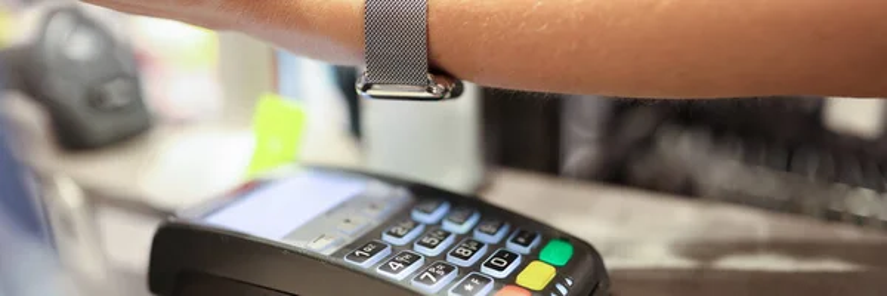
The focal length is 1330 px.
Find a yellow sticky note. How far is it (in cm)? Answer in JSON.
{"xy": [277, 133], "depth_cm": 124.5}
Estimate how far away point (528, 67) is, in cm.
94.3
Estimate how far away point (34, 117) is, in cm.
133.3
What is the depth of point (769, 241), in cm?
117.4
